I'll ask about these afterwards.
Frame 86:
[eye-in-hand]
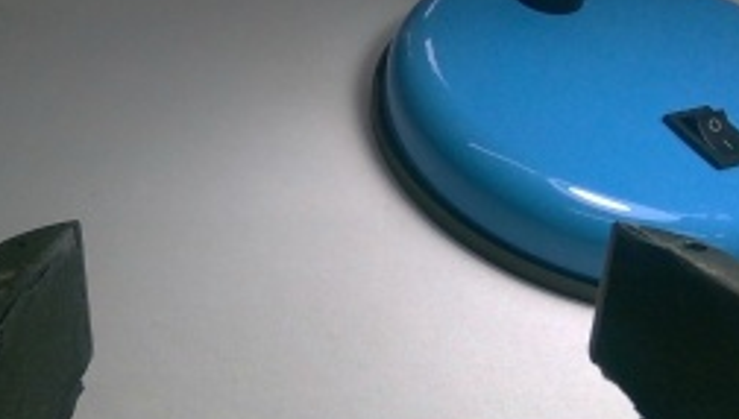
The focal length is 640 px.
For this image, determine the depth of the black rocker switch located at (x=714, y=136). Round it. About 18 centimeters.
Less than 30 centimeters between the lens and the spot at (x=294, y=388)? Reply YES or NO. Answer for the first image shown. YES.
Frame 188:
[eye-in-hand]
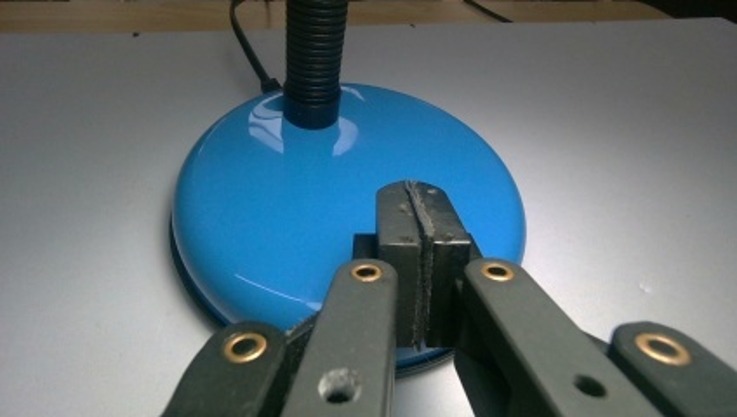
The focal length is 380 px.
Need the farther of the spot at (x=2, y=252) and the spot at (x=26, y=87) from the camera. The spot at (x=26, y=87).
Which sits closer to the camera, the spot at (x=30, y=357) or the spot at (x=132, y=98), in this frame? The spot at (x=30, y=357).
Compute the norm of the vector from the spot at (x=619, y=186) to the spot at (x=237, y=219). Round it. About 20 centimeters.
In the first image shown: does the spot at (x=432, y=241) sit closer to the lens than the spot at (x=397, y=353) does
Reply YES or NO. NO.
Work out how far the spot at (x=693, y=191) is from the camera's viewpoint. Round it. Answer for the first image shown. About 17 centimeters.
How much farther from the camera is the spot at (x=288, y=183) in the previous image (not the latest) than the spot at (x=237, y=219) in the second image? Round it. 6 centimeters.
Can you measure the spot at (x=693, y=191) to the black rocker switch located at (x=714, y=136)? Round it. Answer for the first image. About 2 centimeters.
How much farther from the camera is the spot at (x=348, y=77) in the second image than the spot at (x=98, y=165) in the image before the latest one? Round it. 7 centimeters.
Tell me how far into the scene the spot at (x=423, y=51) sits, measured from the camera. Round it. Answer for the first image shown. About 20 centimeters.
